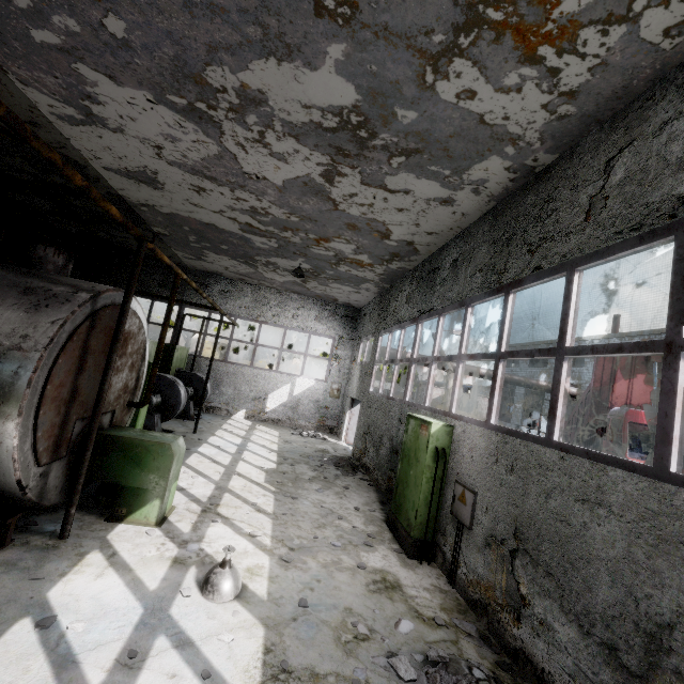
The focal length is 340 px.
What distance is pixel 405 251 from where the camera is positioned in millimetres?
9938

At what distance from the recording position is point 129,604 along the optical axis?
3861 mm

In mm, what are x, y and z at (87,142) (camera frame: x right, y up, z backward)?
(-5575, 4360, -7480)

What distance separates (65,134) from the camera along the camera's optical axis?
7312 mm

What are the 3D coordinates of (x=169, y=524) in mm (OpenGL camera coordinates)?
(-2904, -3066, -5754)

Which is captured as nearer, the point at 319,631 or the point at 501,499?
the point at 319,631

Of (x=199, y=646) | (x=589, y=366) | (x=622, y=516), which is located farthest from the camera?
(x=589, y=366)

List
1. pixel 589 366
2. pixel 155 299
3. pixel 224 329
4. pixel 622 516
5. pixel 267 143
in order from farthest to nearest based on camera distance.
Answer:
pixel 589 366
pixel 224 329
pixel 155 299
pixel 267 143
pixel 622 516

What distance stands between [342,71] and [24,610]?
7190mm

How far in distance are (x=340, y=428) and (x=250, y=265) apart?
8.90 metres

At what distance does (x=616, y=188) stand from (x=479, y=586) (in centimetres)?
559

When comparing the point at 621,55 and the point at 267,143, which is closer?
the point at 621,55

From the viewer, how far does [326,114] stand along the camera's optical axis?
17.5 ft

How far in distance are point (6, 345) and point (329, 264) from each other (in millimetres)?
9401

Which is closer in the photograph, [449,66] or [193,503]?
[449,66]

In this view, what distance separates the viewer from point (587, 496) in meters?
3.63

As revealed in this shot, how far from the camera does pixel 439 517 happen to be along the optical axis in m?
6.38

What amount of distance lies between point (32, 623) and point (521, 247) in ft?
25.5

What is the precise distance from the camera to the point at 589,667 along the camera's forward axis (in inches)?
128

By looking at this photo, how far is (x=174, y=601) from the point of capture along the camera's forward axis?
4.04m

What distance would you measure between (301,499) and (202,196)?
26.4 ft

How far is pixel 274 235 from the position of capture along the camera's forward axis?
1070 cm

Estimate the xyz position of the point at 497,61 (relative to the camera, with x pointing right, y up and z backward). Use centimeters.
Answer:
(181, 327, -399)
